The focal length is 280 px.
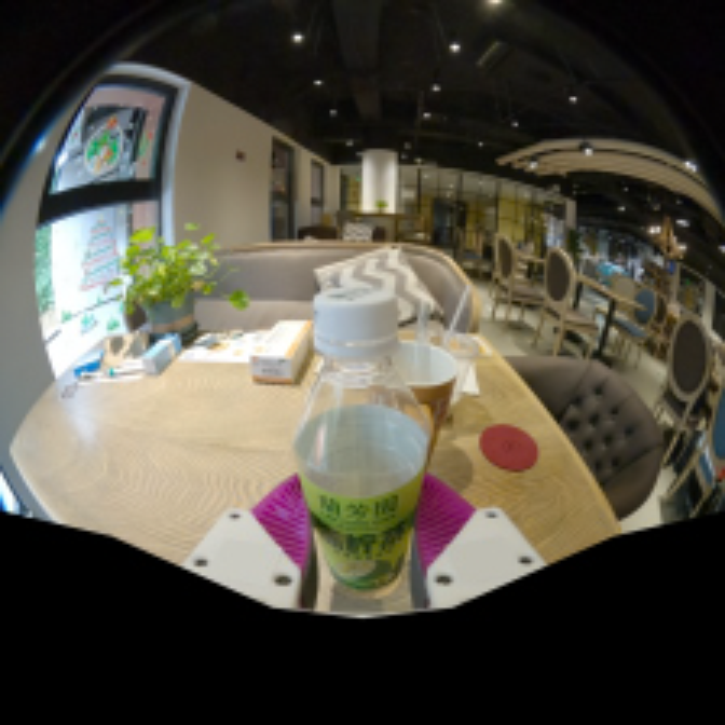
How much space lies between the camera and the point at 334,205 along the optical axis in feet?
18.689

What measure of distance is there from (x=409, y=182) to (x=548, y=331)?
456.2 cm

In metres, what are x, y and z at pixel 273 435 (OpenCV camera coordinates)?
(-0.118, 0.097, 0.346)

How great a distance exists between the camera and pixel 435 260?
138.4 cm

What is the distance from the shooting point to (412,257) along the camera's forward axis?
142.8 centimetres

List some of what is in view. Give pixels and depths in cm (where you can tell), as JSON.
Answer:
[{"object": "tissue box", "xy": [279, 347], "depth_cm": 45.4}, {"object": "red coaster", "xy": [509, 448], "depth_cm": 32.7}, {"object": "wooden counter", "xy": [163, 438], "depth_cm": 31.2}, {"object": "brownish cup", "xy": [428, 380]}, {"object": "clear plastic water bottle", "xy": [360, 448]}, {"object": "potted plant", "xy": [169, 276], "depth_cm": 47.6}]

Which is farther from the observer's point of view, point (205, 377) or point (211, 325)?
point (211, 325)

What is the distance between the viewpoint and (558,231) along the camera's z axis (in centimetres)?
497.5

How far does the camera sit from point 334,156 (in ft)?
16.384

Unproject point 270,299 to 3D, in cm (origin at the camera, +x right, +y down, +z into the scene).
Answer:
(-53.1, -34.8, 151.5)

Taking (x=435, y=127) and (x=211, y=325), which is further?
(x=435, y=127)

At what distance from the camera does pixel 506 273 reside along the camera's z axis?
2589 millimetres

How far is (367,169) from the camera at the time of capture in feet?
14.195

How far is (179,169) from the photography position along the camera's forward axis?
1311 mm

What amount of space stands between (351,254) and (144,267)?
1.144 m

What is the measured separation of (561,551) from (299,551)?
0.930 ft

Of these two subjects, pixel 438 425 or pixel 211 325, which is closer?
pixel 438 425

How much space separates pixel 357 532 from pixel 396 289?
122.0cm
